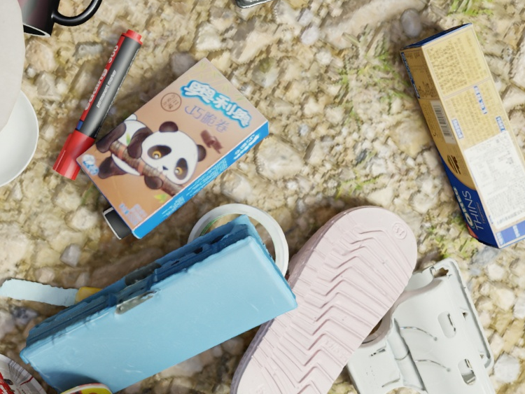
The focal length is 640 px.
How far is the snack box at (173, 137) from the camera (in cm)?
56.8
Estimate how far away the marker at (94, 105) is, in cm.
58.7
